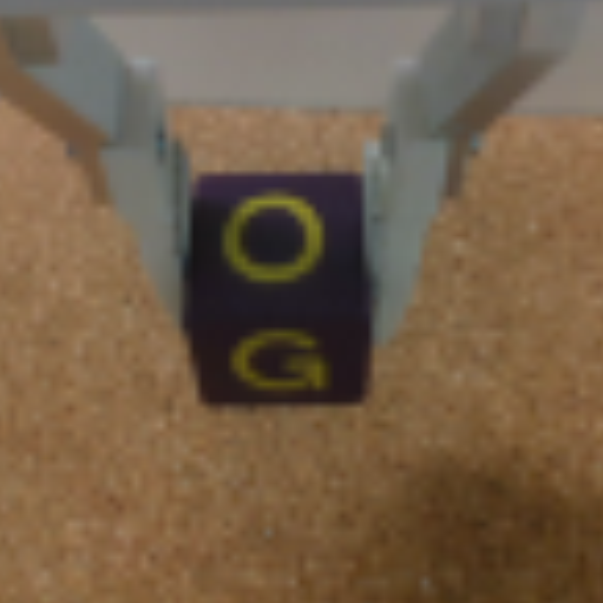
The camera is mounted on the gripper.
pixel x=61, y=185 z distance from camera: 14.4 in
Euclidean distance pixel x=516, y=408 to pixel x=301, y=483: 2.7 in
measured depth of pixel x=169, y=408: 11.1 in
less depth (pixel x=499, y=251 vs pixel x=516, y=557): Pixel x=516, y=557
